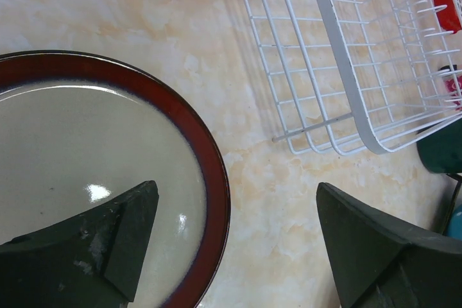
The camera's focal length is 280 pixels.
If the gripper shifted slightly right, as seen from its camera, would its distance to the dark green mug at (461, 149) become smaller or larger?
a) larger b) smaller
b) smaller
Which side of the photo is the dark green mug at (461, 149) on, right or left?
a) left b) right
b) right
